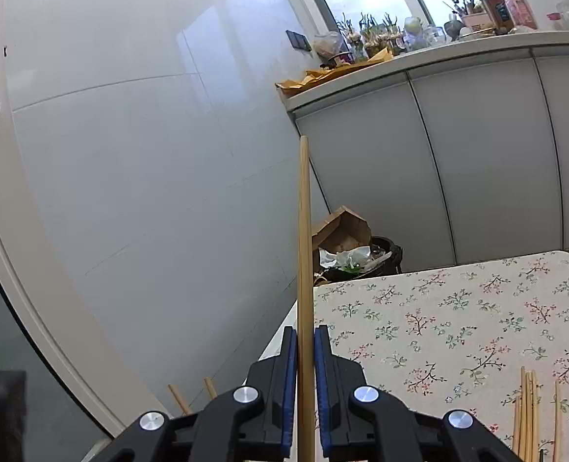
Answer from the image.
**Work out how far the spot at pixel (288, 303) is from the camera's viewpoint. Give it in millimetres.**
About 791 millimetres from the camera.

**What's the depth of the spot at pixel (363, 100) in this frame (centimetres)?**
84.7 centimetres, roughly.

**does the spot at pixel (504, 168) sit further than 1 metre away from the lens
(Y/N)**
N

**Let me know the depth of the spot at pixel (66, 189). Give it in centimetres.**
38.2 centimetres from the camera.

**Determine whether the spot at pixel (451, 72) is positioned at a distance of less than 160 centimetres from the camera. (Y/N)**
Y

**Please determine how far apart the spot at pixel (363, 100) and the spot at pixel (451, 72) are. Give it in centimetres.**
Best guess: 28.6 centimetres.

